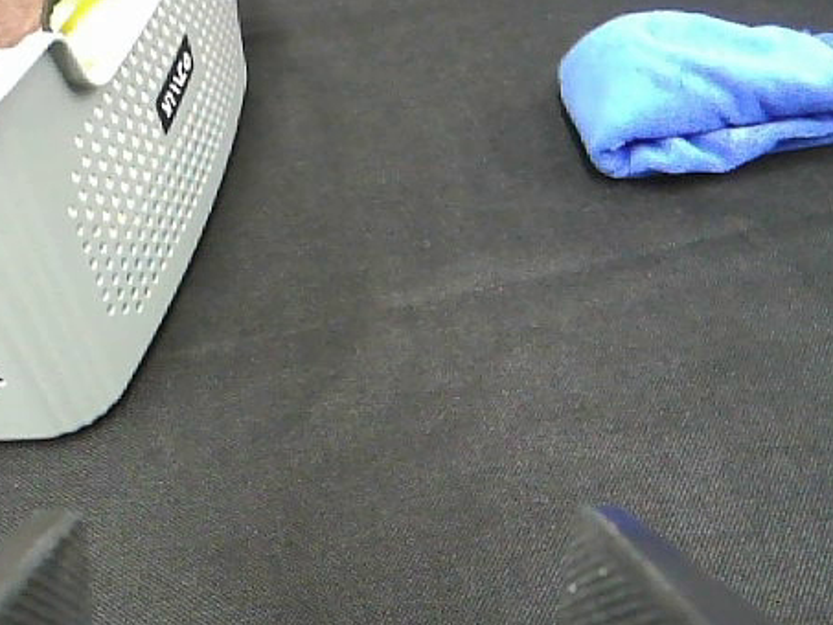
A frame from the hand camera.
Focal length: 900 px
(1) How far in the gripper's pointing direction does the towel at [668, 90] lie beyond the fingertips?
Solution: 15.8 inches
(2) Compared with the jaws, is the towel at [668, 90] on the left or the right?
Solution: right
